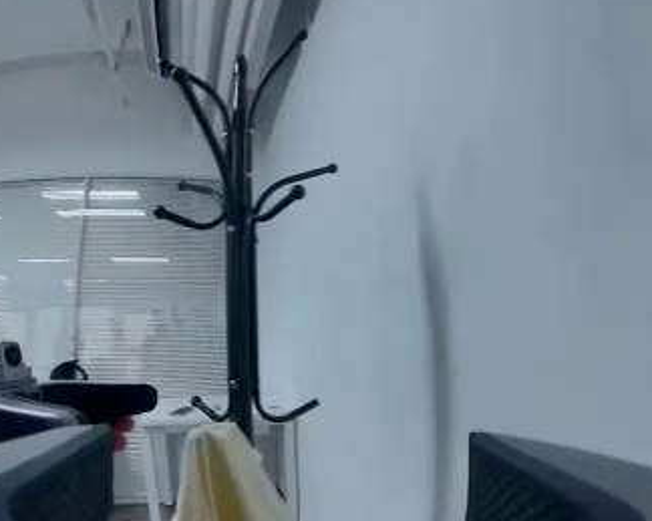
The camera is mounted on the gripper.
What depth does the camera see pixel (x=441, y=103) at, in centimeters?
61.6 cm
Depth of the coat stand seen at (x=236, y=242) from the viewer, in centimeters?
48.3 cm
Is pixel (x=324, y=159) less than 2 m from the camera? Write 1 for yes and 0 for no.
1
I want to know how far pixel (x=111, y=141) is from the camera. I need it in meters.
1.949 m
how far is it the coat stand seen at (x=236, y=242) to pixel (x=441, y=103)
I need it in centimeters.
52.2 cm
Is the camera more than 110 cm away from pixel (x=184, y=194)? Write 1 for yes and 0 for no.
1
